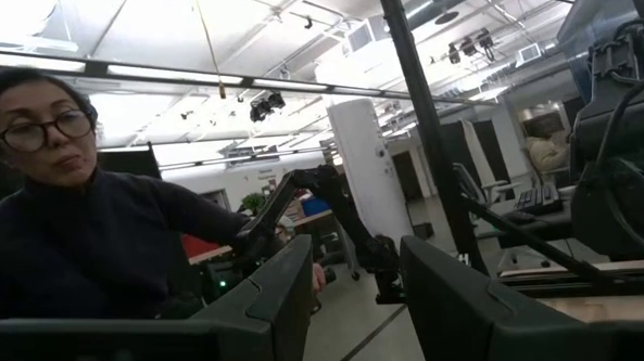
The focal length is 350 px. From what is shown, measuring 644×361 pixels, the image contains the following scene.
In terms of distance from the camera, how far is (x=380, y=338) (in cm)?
261.1

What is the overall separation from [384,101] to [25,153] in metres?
4.44

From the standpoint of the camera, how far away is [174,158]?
492.7 cm

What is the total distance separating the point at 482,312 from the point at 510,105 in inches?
203.89

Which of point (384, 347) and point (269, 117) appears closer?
point (384, 347)

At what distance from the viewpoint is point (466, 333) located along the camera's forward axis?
6.7 cm

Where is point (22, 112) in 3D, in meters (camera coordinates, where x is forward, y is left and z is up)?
(0.615, 0.525, 0.120)

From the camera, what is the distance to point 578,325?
4.2 cm

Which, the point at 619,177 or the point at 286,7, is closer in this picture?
the point at 619,177

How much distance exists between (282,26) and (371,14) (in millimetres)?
1035

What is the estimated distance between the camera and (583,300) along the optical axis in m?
0.62

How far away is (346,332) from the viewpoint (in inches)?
115.73

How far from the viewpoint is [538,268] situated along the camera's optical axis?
0.78 metres

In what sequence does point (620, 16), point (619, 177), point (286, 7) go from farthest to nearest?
point (286, 7) > point (620, 16) > point (619, 177)

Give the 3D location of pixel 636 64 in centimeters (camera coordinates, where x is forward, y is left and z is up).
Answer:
(39.5, -35.3, 13.0)

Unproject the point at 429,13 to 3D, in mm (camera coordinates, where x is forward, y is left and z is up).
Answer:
(3311, -1004, 1564)

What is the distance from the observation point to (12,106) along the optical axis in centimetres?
61.0

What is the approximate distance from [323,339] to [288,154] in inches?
116.29

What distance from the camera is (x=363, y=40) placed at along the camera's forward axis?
3906mm

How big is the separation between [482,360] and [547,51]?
5384 millimetres

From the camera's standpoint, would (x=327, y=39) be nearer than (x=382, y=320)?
No

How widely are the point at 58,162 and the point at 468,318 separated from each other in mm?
775

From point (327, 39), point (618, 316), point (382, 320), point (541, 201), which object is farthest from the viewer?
point (327, 39)
